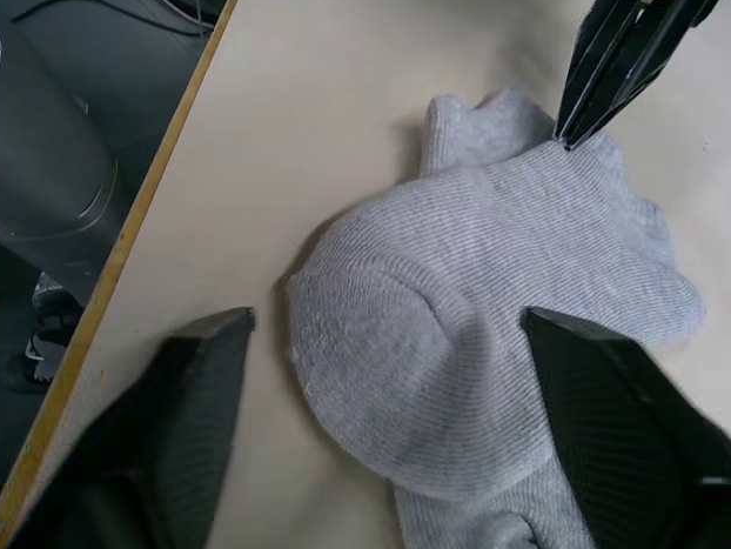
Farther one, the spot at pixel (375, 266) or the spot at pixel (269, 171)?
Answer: The more distant is the spot at pixel (269, 171).
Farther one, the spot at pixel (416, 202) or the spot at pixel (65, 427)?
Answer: The more distant is the spot at pixel (416, 202).
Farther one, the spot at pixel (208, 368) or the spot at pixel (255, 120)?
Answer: The more distant is the spot at pixel (255, 120).
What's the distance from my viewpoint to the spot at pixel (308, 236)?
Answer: I'd estimate 13.0 cm.
